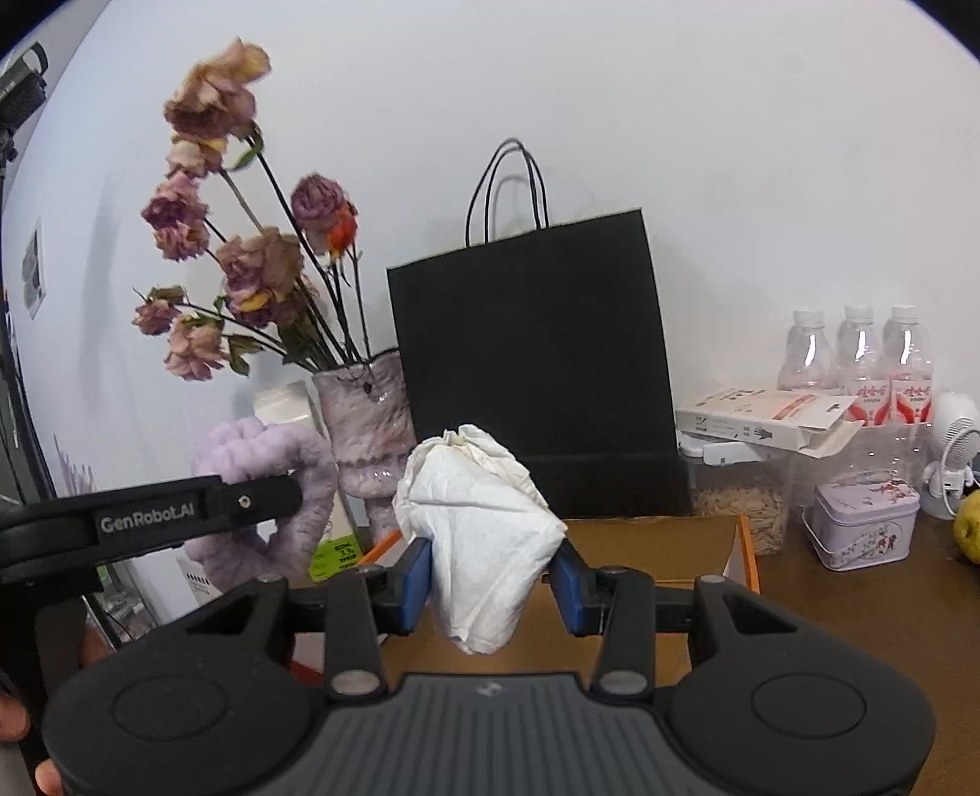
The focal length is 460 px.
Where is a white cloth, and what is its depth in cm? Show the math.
Location: (464, 493)
Edges: (433, 557), (547, 509)
Apparent size = √((547 − 433)² + (557 − 509)²) = 124 px
True size ≈ 3.8 cm
Distance from the camera = focal length × true size / apparent size = 460 × 3.8 / 124 = 14.1 cm
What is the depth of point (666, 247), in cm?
41.3
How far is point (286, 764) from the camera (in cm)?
3.8
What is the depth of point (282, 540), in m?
0.19
